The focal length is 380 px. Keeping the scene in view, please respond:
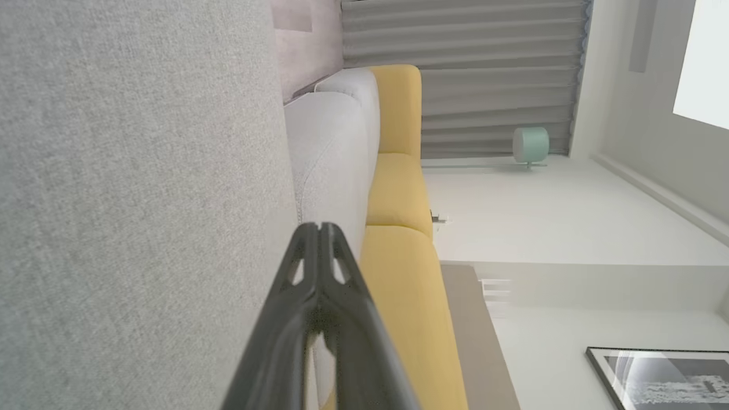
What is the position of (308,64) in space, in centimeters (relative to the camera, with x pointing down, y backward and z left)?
(-77.8, -208.7, 31.0)

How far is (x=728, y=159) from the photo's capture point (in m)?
2.379

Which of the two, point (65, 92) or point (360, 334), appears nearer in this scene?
point (360, 334)

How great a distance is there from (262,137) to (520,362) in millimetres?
1854

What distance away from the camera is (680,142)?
2764mm

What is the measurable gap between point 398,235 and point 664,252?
1.467 meters

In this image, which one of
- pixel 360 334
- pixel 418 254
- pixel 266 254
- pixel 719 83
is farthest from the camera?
pixel 719 83

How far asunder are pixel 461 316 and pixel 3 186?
1.728 meters

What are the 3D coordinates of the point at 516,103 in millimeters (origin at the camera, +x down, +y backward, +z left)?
(-928, -3636, -1371)

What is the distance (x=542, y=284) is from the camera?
2.093 metres

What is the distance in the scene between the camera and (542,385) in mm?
1702

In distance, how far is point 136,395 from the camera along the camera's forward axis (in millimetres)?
166

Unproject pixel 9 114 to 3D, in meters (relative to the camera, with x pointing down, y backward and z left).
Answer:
(-0.030, -0.110, 0.117)

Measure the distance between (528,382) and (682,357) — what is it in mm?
744

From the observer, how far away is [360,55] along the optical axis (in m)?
3.537

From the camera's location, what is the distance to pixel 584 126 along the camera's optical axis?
365.4 centimetres

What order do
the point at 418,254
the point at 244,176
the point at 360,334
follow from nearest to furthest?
the point at 360,334 → the point at 244,176 → the point at 418,254

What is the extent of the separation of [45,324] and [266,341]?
0.114m

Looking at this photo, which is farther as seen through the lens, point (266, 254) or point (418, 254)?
point (418, 254)

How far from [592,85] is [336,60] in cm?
224.5

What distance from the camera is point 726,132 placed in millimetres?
2400

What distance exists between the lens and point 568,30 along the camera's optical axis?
11.120 ft

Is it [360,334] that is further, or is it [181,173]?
[181,173]
